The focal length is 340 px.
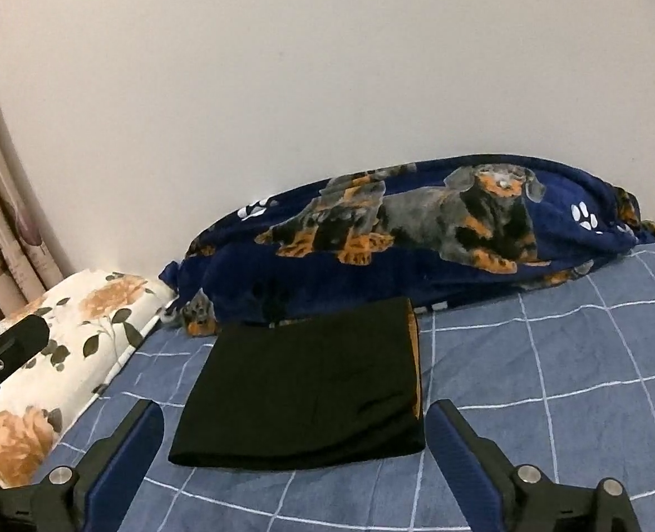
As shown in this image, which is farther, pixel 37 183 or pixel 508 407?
pixel 37 183

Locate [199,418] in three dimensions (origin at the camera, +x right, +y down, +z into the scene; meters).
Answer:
(-0.156, 0.187, 0.370)

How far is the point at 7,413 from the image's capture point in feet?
1.245

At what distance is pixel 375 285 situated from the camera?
45.6cm

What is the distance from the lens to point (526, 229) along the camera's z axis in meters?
0.398

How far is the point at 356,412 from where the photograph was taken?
311 mm

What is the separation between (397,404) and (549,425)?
0.515ft

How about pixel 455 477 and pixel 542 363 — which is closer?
pixel 455 477

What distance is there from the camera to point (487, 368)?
0.339 metres

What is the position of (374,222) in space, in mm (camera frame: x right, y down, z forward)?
(67, -63, 483)

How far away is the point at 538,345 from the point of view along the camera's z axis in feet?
1.104

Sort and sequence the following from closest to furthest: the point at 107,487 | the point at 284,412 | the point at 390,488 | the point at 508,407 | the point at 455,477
1. the point at 107,487
2. the point at 455,477
3. the point at 390,488
4. the point at 508,407
5. the point at 284,412

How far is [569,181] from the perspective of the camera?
1.483 feet

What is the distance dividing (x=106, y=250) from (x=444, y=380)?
917 millimetres

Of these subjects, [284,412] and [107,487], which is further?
[284,412]

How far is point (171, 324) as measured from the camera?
2.146ft

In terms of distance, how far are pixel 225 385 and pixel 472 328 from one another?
0.327m

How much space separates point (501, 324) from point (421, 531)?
27.0cm

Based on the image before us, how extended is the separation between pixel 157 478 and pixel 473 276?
47.4 cm

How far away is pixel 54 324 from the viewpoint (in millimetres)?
584

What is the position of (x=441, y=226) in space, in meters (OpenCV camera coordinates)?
(0.149, -0.054, 0.429)

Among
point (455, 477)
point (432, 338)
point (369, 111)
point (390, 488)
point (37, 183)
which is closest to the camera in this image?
point (455, 477)

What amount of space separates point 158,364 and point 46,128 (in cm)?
76.7
